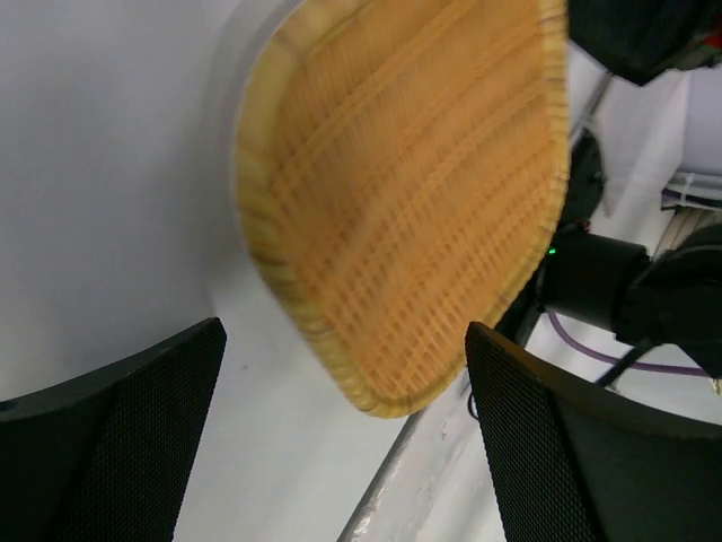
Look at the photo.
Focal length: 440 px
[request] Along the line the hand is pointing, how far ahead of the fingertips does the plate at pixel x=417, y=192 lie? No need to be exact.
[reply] 7 centimeters in the pointing direction.
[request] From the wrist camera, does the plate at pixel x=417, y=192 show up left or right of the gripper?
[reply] The plate at pixel x=417, y=192? right.
